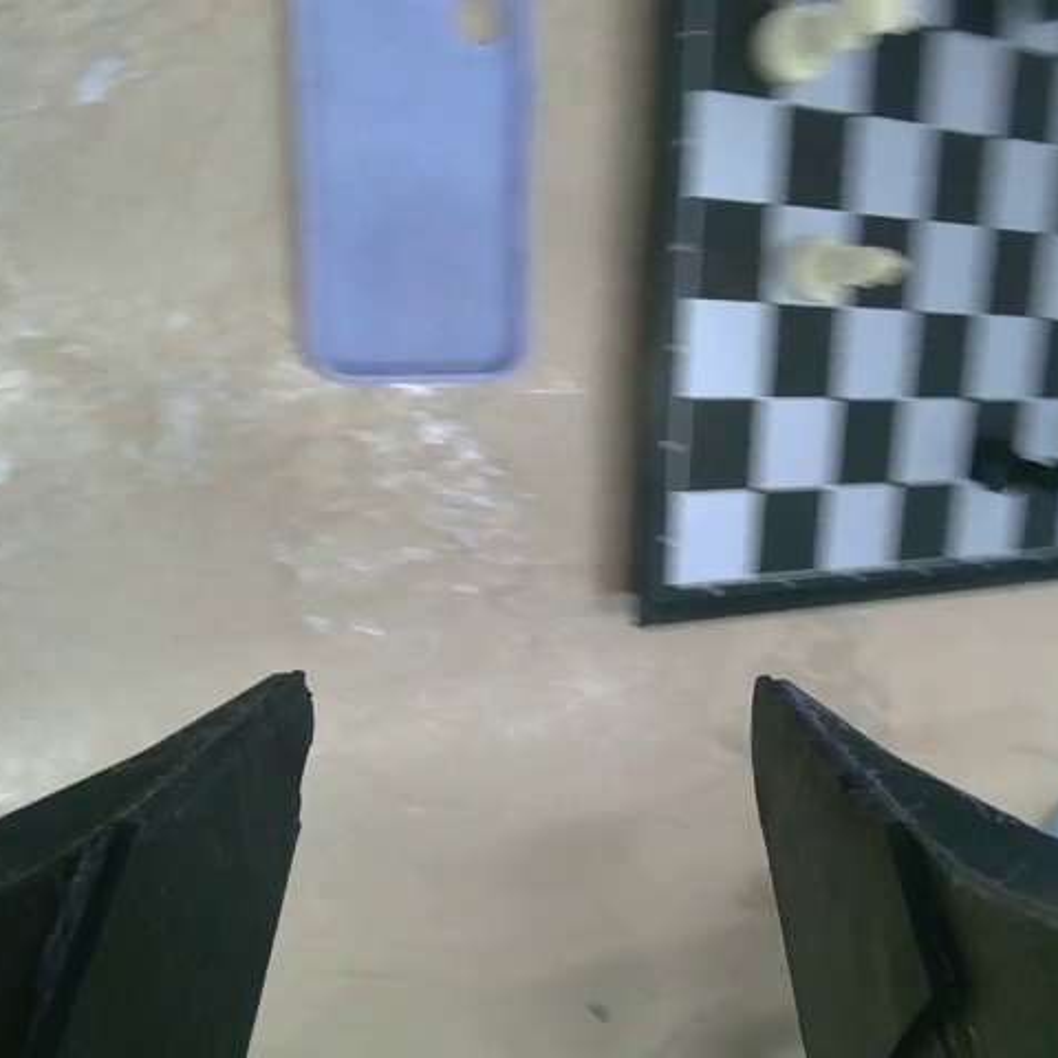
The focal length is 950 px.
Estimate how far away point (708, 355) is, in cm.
34.9
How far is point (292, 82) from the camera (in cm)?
29.2
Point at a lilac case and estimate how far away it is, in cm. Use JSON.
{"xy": [406, 93], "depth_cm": 30.4}
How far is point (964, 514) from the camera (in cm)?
41.8
